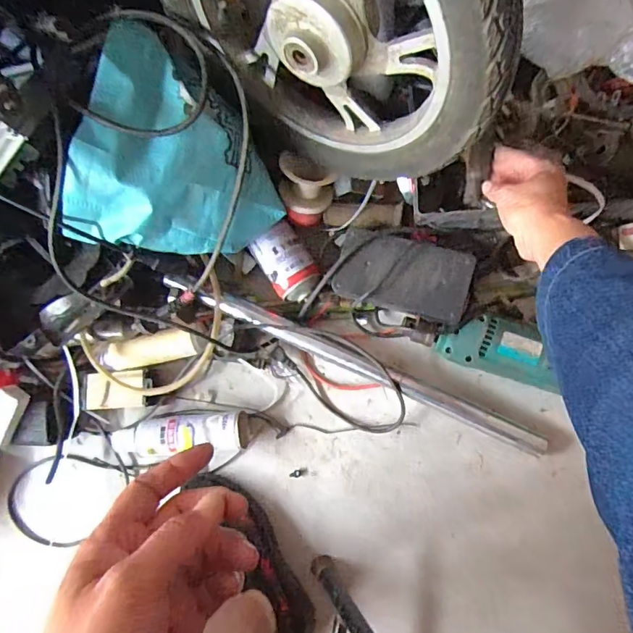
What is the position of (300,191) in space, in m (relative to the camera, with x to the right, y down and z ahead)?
(-0.020, -0.159, 0.607)

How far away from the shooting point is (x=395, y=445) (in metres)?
0.64

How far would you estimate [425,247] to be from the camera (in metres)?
0.58

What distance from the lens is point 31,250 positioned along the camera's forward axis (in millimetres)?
604

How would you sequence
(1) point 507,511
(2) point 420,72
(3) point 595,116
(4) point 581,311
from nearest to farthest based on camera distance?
(4) point 581,311 → (2) point 420,72 → (3) point 595,116 → (1) point 507,511

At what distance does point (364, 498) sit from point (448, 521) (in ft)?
0.37

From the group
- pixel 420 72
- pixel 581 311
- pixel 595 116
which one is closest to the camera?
pixel 581 311

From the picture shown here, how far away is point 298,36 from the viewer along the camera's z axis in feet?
1.36

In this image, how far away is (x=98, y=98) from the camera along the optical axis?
18.39 inches

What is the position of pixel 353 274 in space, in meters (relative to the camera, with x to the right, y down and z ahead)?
(0.046, -0.053, 0.600)

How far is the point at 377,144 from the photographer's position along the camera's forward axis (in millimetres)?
507

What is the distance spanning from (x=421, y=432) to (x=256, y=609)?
29.0 cm

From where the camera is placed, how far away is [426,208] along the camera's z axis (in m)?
0.55

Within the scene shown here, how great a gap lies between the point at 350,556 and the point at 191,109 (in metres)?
0.58

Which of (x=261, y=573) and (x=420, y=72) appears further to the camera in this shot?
(x=261, y=573)

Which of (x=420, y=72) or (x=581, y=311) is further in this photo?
(x=420, y=72)

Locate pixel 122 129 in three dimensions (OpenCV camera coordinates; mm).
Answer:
(-195, -187, 476)

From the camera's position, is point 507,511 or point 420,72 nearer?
point 420,72

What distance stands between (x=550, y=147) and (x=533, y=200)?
0.19 m

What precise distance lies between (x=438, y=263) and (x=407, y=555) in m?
0.39

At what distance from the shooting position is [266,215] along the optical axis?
57.5 centimetres

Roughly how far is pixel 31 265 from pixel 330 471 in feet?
1.56

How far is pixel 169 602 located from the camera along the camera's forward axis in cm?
19.8
